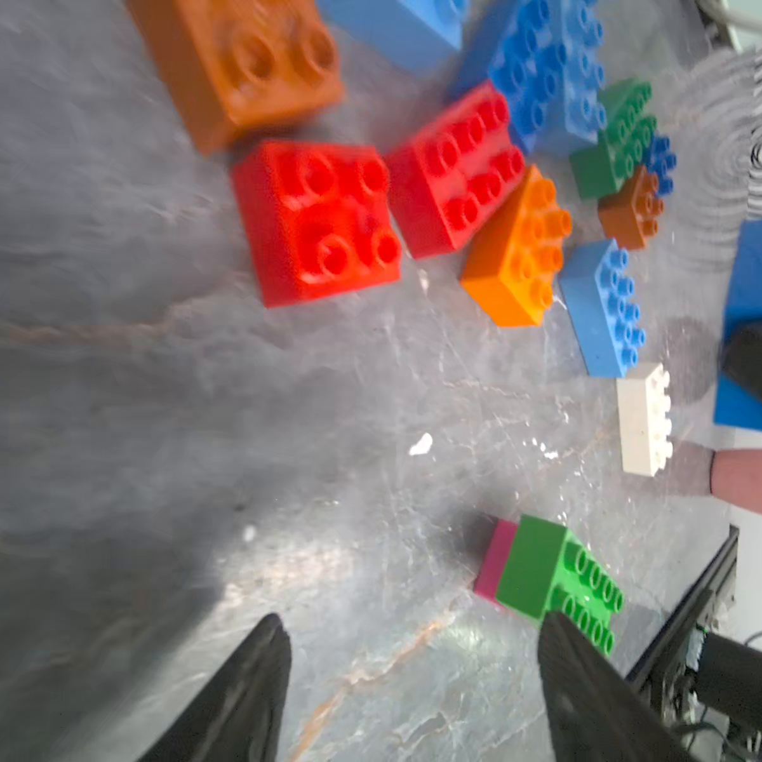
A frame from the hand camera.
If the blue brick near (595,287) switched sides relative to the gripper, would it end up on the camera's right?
no
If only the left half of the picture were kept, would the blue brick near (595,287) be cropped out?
yes
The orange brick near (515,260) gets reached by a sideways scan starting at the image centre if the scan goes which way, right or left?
right
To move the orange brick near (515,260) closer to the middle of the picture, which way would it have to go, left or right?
left
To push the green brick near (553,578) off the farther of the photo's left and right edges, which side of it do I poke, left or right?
right
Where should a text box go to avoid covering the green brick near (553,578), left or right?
left
